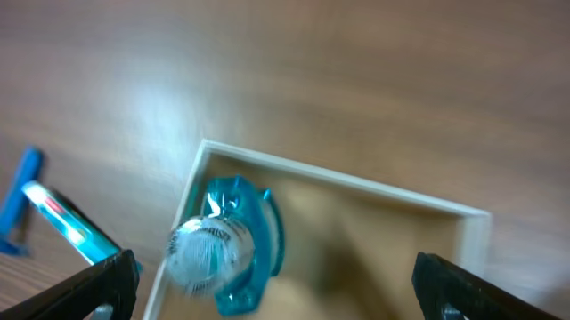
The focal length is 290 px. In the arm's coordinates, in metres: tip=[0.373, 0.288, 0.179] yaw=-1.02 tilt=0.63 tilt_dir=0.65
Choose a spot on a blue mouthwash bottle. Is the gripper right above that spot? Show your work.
Blue mouthwash bottle: at (226, 244)
Where the gripper would land: (296, 233)
Error right in the image: about -0.024 m
Error up in the image: about 0.004 m
Image right, in the arm's axes = (cos(yaw), sin(yaw)) = (cos(-1.02), sin(-1.02)) = (0.523, -0.852)
Image up, in the arm's axes = (-sin(yaw), cos(yaw)) = (0.852, 0.523)
Move = error right * image right + error up * image up = -0.024 * (0.523, -0.852) + 0.004 * (0.852, 0.523) = (-0.009, 0.023) m
Target = tip + move = (0.373, 0.288) + (-0.009, 0.023) = (0.364, 0.311) m
Distance to move = sqrt((-0.009)^2 + 0.023^2) = 0.025 m
Lined up (within 0.02 m)? 0.025 >= 0.02, so no
